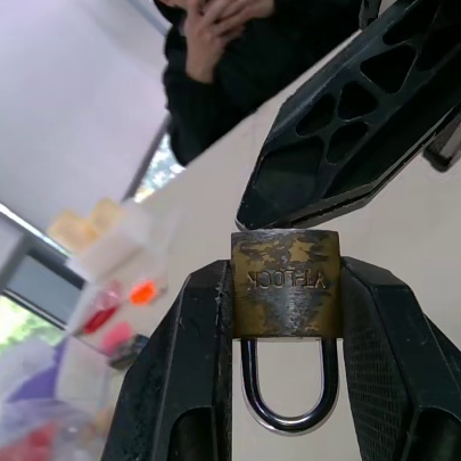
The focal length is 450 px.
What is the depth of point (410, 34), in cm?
10.1
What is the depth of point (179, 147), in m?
1.050
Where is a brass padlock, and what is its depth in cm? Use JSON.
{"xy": [285, 270], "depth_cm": 9.6}
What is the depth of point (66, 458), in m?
0.342
